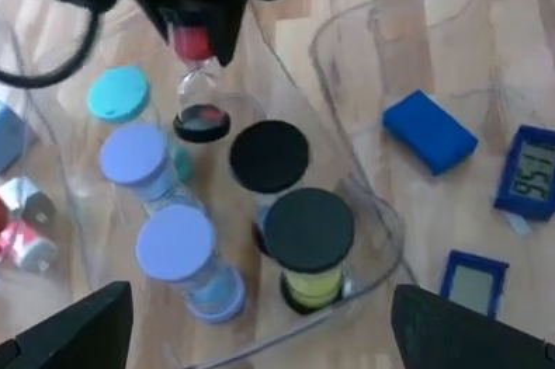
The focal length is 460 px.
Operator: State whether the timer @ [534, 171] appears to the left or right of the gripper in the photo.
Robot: right
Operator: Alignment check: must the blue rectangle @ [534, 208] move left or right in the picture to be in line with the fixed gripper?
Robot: left
